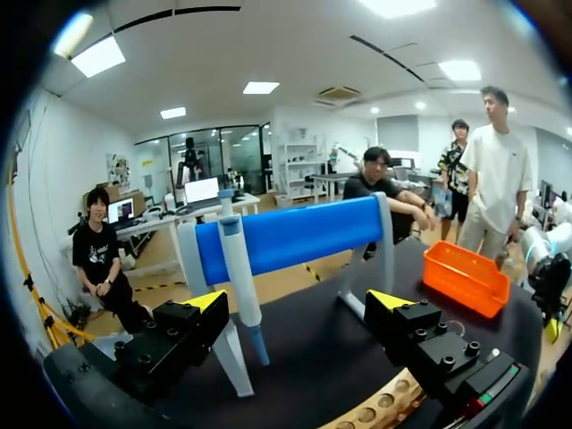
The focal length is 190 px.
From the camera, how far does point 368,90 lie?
3.03 meters

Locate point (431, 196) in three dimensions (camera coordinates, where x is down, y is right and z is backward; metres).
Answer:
(-0.577, 2.861, -3.216)

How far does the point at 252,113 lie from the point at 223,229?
226.22 inches

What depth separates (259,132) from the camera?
5.42 meters

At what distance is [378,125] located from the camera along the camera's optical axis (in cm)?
529.8

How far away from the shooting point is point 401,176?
7.359 ft

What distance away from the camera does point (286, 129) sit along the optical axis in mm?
4363

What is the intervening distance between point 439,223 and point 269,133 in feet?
16.55

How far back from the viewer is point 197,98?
291.9 cm

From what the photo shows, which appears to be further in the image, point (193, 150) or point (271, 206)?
point (271, 206)

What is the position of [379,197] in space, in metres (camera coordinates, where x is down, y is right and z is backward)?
(-0.040, 0.133, -0.276)

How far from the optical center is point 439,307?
1.110 ft

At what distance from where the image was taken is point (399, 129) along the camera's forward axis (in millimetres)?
4654

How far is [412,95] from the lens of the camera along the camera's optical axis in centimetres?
260.1

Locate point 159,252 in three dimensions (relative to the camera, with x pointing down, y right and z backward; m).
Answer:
(0.447, -2.095, -2.371)

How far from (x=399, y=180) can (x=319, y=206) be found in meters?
2.41

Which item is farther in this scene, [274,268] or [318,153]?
[318,153]

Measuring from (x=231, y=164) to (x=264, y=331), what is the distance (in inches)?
224.85

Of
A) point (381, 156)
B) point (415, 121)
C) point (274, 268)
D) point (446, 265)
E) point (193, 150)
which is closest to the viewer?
point (274, 268)

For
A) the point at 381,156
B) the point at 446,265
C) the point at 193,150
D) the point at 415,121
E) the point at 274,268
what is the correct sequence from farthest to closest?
1. the point at 415,121
2. the point at 193,150
3. the point at 381,156
4. the point at 446,265
5. the point at 274,268

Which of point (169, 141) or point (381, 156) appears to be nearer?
point (381, 156)

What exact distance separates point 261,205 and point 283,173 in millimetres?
970

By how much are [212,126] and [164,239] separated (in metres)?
3.65
